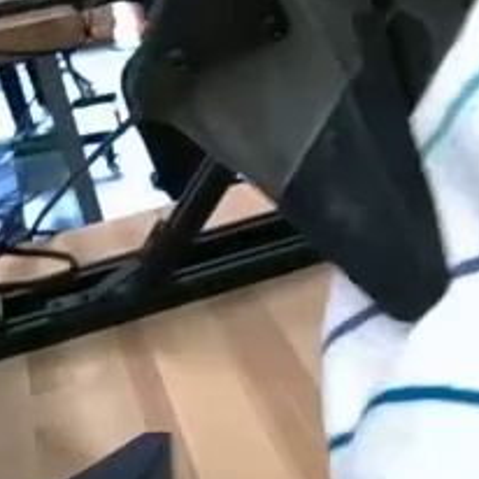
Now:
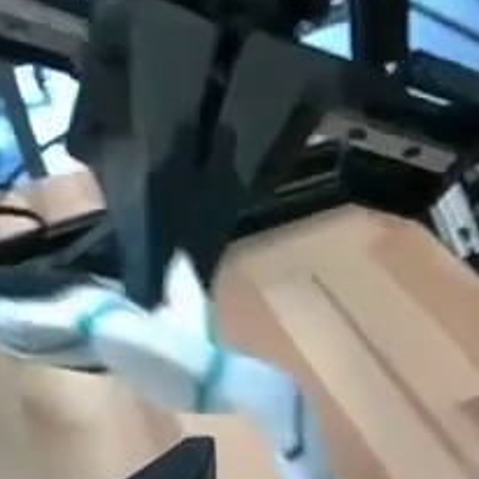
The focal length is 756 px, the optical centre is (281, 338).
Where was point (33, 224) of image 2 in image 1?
[67, 265]
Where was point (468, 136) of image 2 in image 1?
moved
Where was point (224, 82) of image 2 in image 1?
moved
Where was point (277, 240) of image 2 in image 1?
[302, 281]
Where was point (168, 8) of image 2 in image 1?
moved
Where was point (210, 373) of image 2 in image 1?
moved
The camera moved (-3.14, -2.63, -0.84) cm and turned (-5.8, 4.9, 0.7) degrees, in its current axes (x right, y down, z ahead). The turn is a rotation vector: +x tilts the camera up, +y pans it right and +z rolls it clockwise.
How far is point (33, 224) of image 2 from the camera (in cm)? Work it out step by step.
In image 1: (67, 265)
Lens distortion: small
With the camera's turn undone = (67, 265) rotated by (5.8, -4.9, -0.7) degrees = (-10, 187)
Disparity in x = -10 - 33 = -43 px
Pixels from centre = -10 - 281 = -291 px
Depth = (focal length × move right - pixels from centre × move ahead) / disparity = (756 × (-3.14) - (-291) × (-0.84)) / (-43) = (-2373.84 - 244.44) / (-43) = -2618.28 / (-43) = 60.9 cm
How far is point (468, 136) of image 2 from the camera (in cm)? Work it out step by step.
In image 1: it moved, so can't triangulate
Depth by eye ≈ 24.2 cm
